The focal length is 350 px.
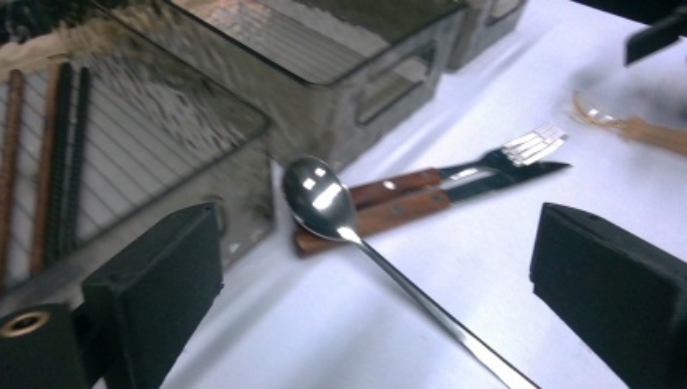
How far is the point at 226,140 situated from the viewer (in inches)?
7.36

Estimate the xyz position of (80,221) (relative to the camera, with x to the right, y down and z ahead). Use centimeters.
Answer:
(-14.7, 1.5, 19.5)

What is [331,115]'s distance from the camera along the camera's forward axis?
18.3 cm

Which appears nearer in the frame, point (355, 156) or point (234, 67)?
point (234, 67)

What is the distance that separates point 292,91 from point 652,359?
15.9 centimetres

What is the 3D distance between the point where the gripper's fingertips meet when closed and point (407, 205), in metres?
0.102

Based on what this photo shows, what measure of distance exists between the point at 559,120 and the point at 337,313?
252mm

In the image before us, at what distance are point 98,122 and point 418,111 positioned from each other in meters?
0.236

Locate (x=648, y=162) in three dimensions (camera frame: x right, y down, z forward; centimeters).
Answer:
(23.7, -2.4, 27.0)

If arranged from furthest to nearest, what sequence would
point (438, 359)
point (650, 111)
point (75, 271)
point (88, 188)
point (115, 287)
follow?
1. point (650, 111)
2. point (88, 188)
3. point (438, 359)
4. point (75, 271)
5. point (115, 287)

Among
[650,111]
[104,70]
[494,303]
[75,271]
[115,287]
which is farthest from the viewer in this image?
[650,111]

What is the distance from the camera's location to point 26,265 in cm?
17.7

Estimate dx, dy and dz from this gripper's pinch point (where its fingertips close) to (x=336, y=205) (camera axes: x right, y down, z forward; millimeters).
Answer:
(-14, -2, 76)

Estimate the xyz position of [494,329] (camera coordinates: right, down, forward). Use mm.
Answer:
(77, 69, 178)

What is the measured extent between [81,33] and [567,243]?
31.4 centimetres

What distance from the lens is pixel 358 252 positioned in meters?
0.199

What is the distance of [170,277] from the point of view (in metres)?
0.065

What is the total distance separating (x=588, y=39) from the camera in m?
0.390

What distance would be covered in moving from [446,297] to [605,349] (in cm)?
11.7

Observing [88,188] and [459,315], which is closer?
[459,315]

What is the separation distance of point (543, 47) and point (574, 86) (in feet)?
0.219

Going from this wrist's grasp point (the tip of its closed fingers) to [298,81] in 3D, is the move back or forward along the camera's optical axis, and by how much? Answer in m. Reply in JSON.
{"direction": "forward", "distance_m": 0.054}

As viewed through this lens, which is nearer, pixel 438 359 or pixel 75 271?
pixel 75 271

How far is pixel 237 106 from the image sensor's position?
0.523ft

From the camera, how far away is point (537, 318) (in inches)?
7.25

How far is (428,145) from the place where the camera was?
0.259m

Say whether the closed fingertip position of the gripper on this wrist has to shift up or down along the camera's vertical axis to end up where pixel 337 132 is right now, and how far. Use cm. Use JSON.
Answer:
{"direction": "up", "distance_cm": 4.3}
